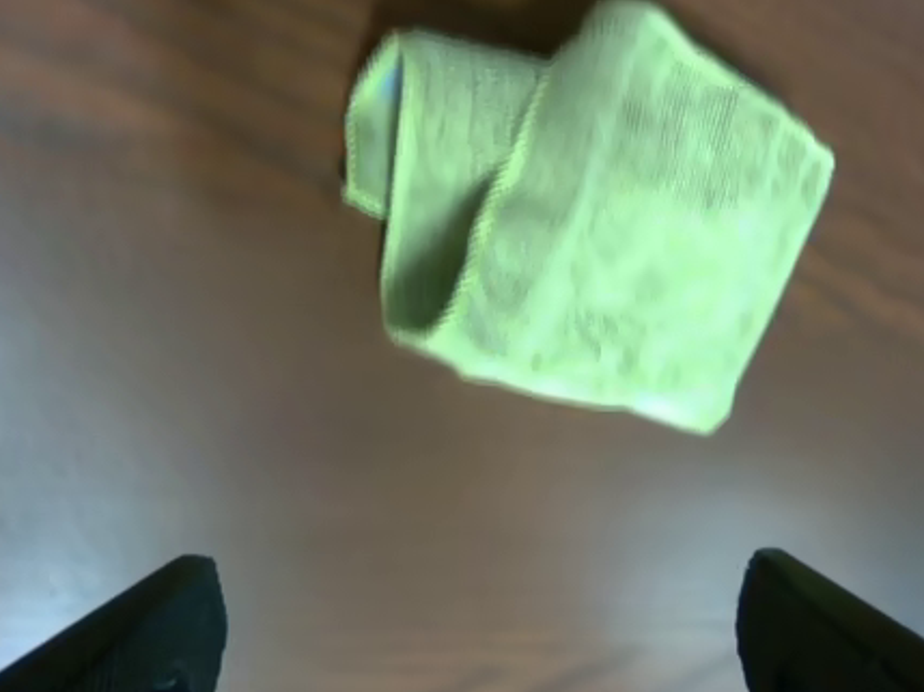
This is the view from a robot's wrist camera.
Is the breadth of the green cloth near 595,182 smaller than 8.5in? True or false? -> True
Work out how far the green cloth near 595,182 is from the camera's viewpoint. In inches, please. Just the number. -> 8.0
